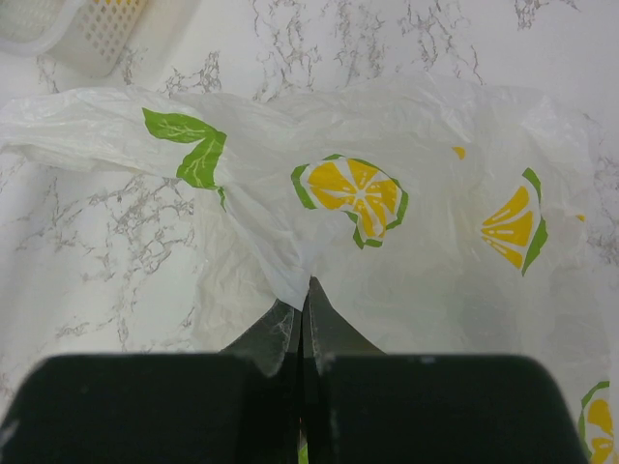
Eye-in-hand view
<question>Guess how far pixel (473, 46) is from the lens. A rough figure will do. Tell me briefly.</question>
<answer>The distance from the camera to pixel (473, 46) is 14 inches.</answer>
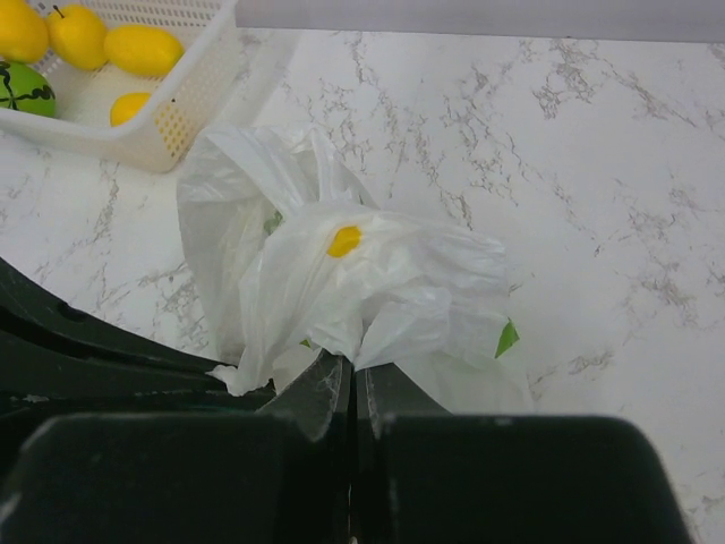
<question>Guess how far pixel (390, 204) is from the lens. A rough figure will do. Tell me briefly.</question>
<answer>The distance from the camera to pixel (390, 204) is 18 inches.</answer>
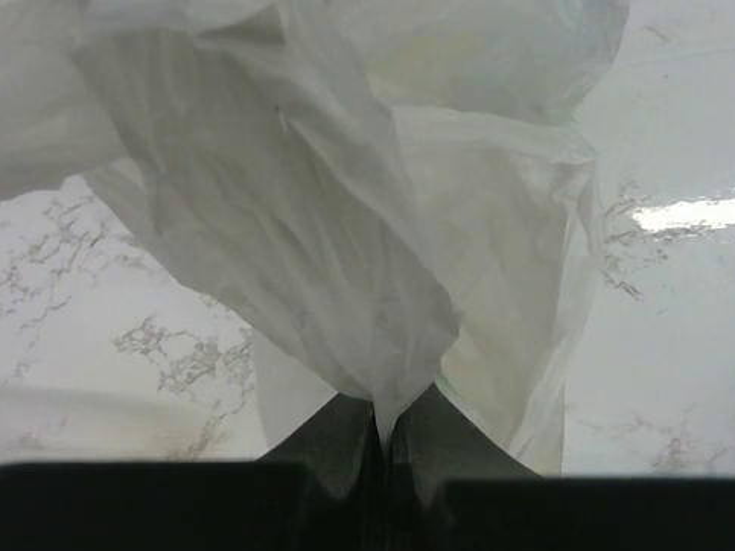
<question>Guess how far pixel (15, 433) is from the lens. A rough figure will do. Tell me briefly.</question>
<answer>The distance from the camera to pixel (15, 433) is 21 inches.</answer>
